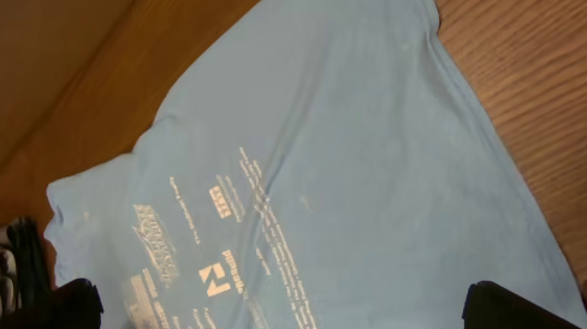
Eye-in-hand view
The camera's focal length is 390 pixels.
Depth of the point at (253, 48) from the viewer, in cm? Its depth is about 45.6 cm.
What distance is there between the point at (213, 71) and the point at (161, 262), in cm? My estimate is 27.7 cm.
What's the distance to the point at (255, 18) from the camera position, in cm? Depth: 45.2 cm.
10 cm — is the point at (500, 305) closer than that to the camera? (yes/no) Yes.
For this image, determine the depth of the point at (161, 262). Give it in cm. 54.9 cm.
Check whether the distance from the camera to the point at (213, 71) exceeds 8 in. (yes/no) Yes.
